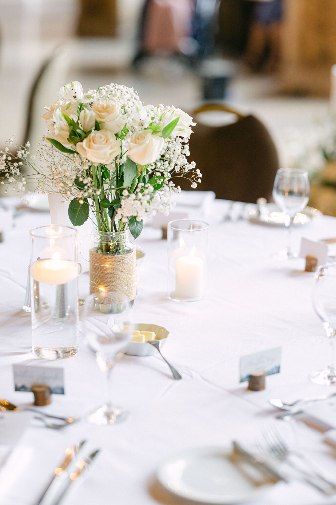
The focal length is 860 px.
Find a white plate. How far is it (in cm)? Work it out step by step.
Location: (279, 216)
Edges: (249, 215), (321, 215)
Apparent size = 321 − 249 = 72 px
Real size ≈ 19.1 cm
Distance = focal length × real size / apparent size = 860 × 19.1 / 72 = 228.1 cm
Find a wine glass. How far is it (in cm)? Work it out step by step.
Location: (107, 344)
Edges: (106, 291), (108, 424)
Apparent size = √((108 − 106)² + (424 − 291)²) = 133 px
Real size ≈ 20.2 cm
Distance = focal length × real size / apparent size = 860 × 20.2 / 133 = 130.6 cm
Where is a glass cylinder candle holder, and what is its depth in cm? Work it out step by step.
Location: (54, 291)
Edges: (53, 225), (55, 359)
Apparent size = √((55 − 53)² + (359 − 225)²) = 134 px
Real size ≈ 22.7 cm
Distance = focal length × real size / apparent size = 860 × 22.7 / 134 = 145.7 cm
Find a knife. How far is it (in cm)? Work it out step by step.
Location: (259, 462)
Edges: (233, 443), (287, 481)
Apparent size = √((287 − 233)² + (481 − 443)²) = 66 px
Real size ≈ 9.3 cm
Distance = focal length × real size / apparent size = 860 × 9.3 / 66 = 121.2 cm
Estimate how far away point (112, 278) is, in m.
1.608
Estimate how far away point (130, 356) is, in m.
1.486
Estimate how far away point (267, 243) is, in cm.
209.1
